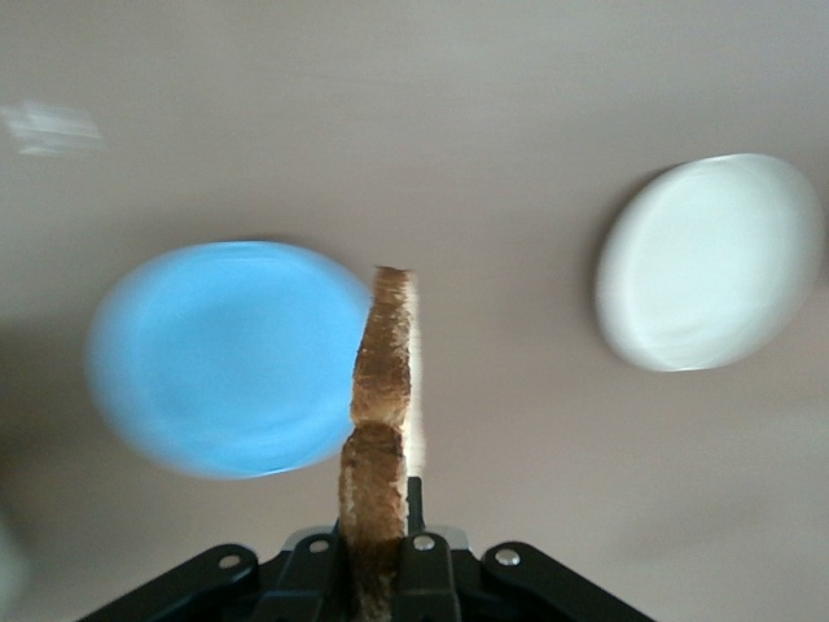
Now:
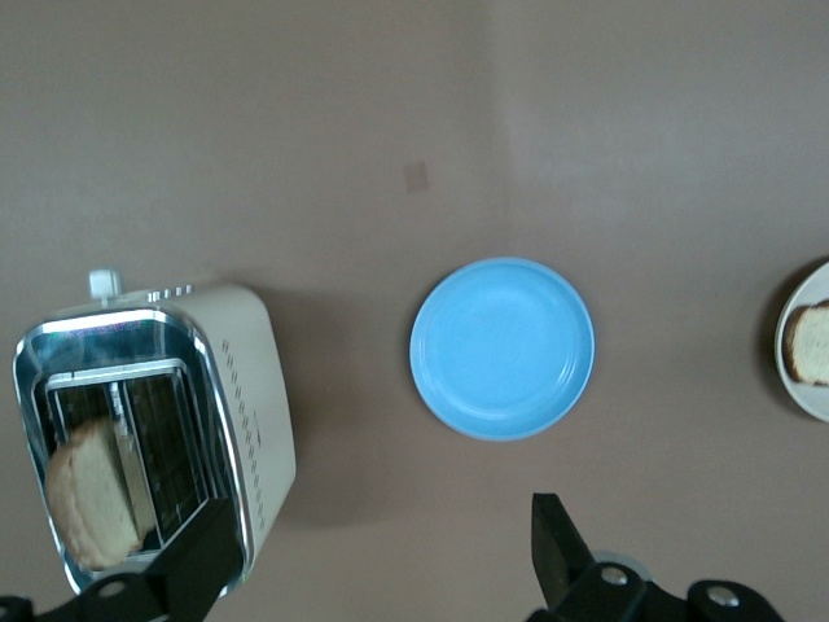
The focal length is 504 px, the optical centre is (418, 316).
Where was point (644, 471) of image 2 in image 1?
[457, 461]
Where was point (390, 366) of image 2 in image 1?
[85, 410]
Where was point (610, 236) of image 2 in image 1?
[361, 183]
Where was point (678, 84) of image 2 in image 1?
out of view
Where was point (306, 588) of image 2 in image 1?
out of view
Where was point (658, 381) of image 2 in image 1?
[458, 359]
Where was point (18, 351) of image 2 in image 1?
out of view
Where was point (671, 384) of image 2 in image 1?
[474, 359]
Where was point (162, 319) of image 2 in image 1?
out of view
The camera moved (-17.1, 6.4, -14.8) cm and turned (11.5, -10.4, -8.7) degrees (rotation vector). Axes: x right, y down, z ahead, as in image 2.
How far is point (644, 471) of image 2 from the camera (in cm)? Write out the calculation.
Same point in image 1: (457, 461)
Lens distortion: small
Without the rotation = (457, 461) rotated by (-11.5, 10.4, 8.7) degrees = (525, 597)
Parallax in y = 597 - 471 = 126 px
Pixels from centre = 597 - 316 = 281 px
Depth = (focal length * move down - pixels from centre * move ahead) / parallax = (504 * 6.4 - 281 * (-14.8)) / 126 = (3225.6 - (-4158.8)) / 126 = 7384.4 / 126 = 58.6 cm
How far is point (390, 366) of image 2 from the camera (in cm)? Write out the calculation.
Same point in image 1: (85, 410)
Lens distortion: small
Without the rotation = (85, 410) rotated by (-11.5, 10.4, 8.7) degrees = (175, 461)
Parallax in x = 175 - 390 = -215 px
Pixels from centre = 175 - 418 = -243 px
Depth = (focal length * move right - pixels from centre * move ahead) / parallax = (504 * (-17.1) - (-243) * (-14.8)) / (-215) = (-8618.4 - 3596.4) / (-215) = -12214.8 / (-215) = 56.8 cm
